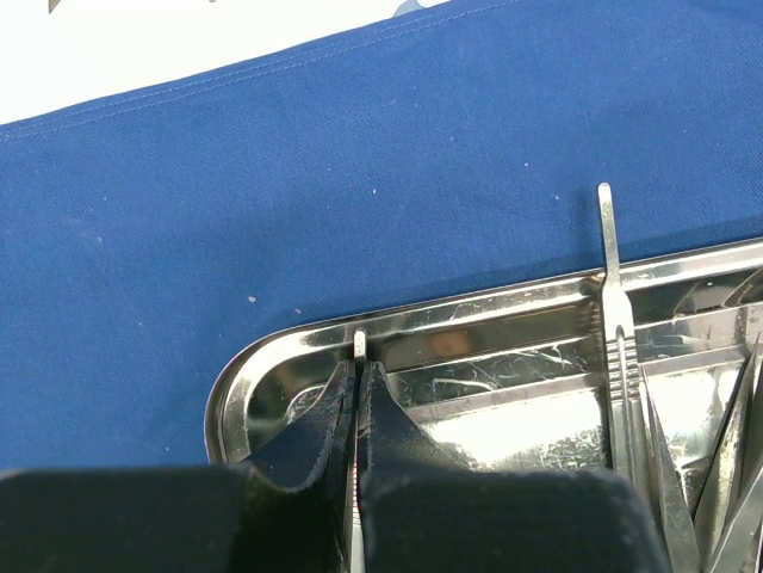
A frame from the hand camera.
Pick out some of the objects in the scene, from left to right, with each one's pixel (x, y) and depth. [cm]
blue cloth: [149, 236], 14.8 cm
metal tray: [507, 377], 14.8 cm
metal tweezers: [723, 535], 14.9 cm

